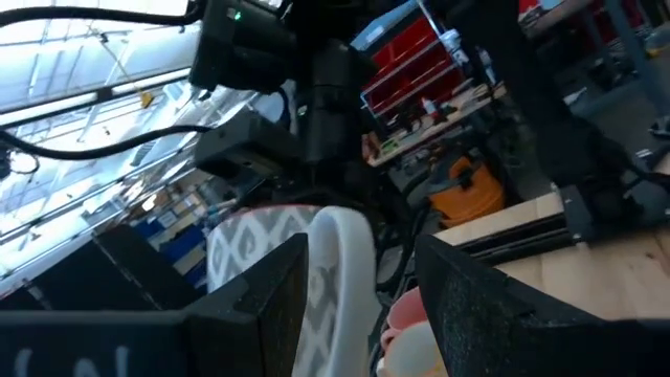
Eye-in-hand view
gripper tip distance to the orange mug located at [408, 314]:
43.2 cm
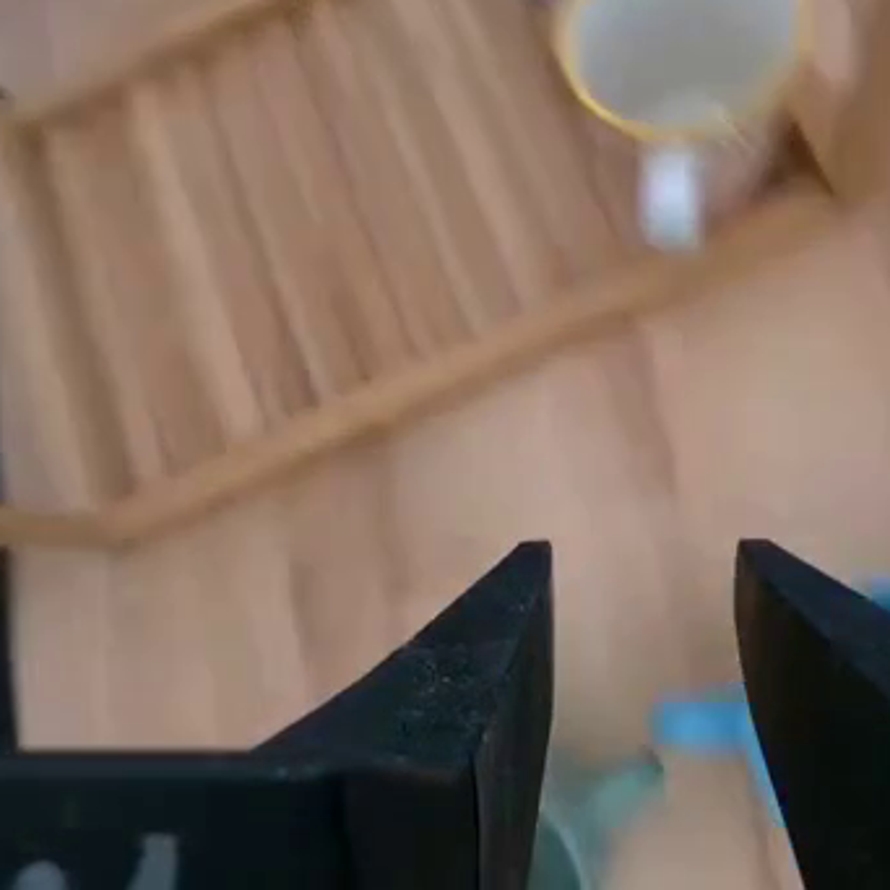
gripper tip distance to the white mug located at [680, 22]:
24.8 cm
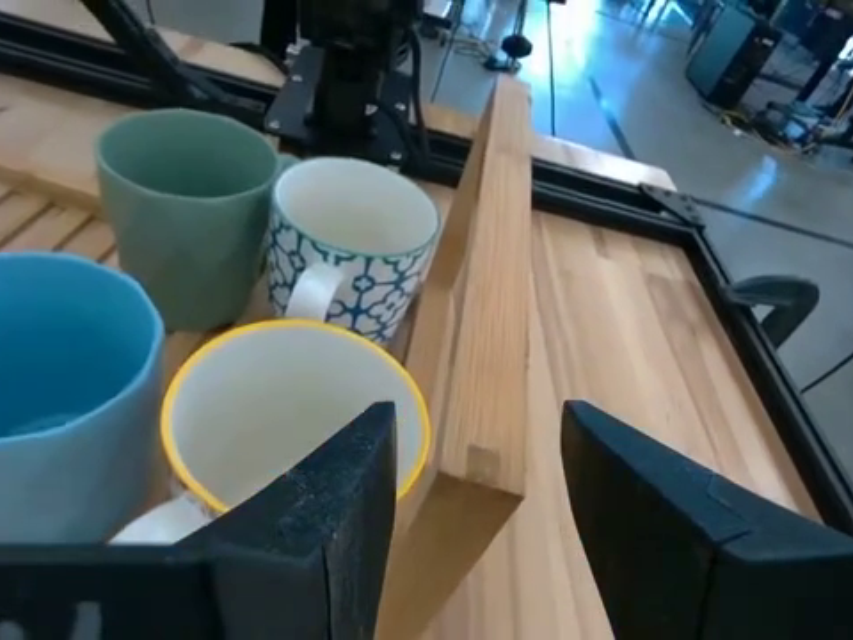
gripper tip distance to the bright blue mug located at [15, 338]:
21.2 cm
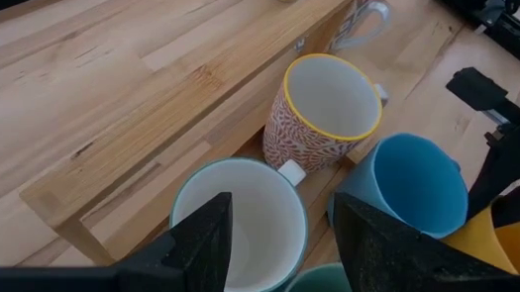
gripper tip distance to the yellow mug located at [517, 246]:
27.2 cm
